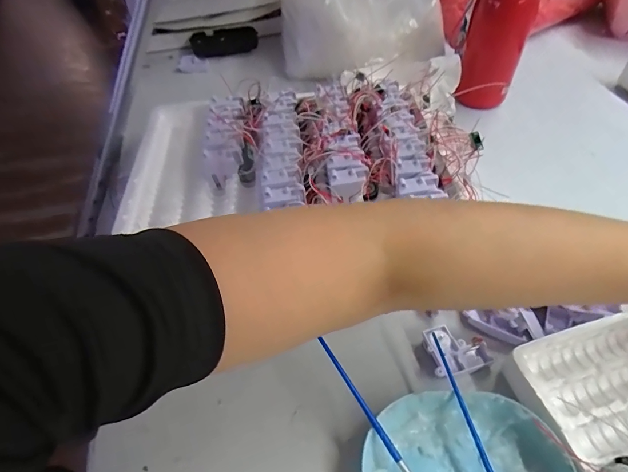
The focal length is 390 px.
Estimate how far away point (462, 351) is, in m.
0.31
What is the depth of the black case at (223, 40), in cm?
70.4
